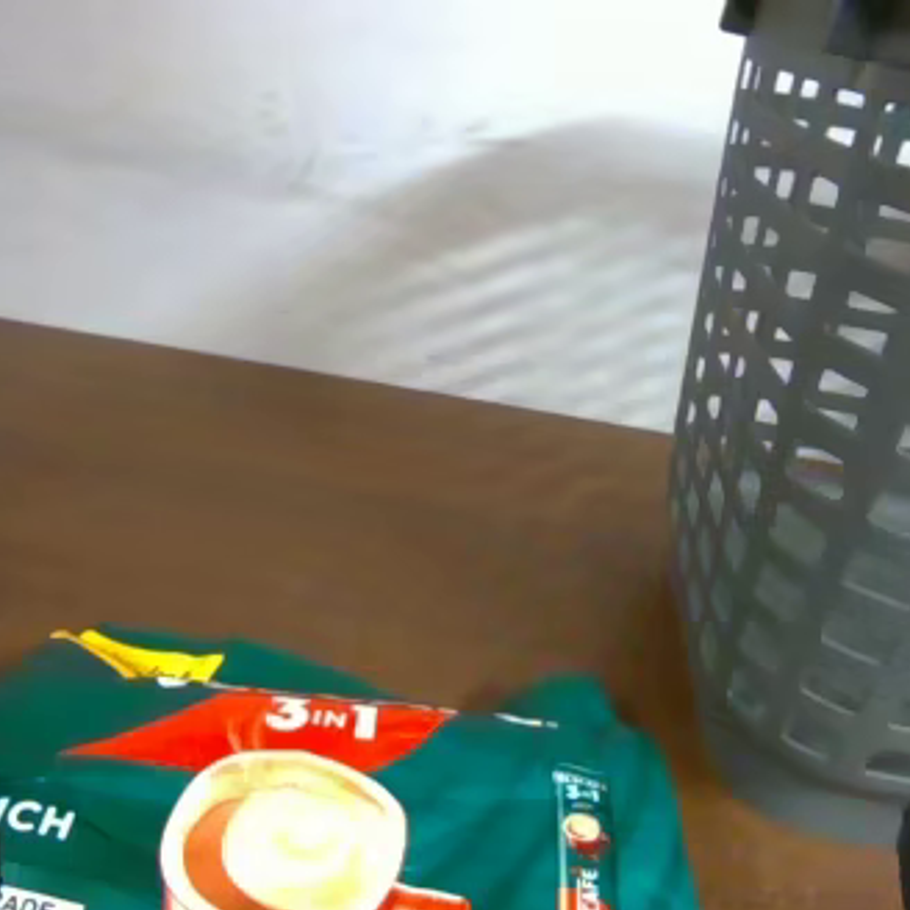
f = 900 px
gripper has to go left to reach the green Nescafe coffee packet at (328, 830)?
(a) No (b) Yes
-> (b)
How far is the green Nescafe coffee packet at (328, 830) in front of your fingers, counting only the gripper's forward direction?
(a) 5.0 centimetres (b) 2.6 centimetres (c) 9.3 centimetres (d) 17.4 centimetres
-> (c)
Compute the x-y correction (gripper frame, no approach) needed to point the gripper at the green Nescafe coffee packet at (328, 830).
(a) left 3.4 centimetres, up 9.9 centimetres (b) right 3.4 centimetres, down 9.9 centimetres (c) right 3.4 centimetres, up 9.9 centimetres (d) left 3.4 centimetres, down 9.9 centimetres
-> (d)
